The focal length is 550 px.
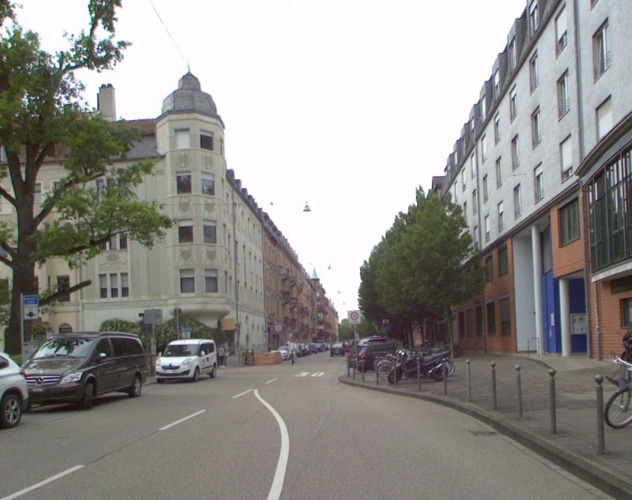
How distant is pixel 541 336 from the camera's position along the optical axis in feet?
103

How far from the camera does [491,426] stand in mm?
9484

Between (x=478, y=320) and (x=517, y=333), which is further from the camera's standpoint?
(x=478, y=320)

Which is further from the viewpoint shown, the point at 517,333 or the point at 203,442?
the point at 517,333

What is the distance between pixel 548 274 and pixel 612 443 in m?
26.0

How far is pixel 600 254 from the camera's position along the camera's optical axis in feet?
64.2

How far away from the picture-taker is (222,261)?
41978 millimetres

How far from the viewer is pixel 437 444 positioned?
7910mm

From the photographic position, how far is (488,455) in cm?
708

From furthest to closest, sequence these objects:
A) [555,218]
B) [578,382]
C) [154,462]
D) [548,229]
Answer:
1. [548,229]
2. [555,218]
3. [578,382]
4. [154,462]

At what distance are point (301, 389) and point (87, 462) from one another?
11.8m

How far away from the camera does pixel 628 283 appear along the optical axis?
1887 centimetres

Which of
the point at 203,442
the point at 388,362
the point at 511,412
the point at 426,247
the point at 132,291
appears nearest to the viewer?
the point at 203,442

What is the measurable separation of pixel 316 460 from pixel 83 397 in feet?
27.5

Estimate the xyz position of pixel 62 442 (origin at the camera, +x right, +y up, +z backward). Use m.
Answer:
(-4.26, -3.18, -8.84)

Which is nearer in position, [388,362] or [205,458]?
[205,458]

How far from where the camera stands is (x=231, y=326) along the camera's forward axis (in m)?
41.8

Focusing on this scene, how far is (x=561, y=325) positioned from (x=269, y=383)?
1464 cm

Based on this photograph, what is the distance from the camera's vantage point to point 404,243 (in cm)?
3451

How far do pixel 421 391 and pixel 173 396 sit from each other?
302 inches

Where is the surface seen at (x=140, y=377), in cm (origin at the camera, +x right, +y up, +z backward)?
(-557, -400, -1700)

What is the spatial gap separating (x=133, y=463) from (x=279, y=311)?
6758cm

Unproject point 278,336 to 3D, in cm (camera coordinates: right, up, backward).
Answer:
(-498, -1161, -7344)
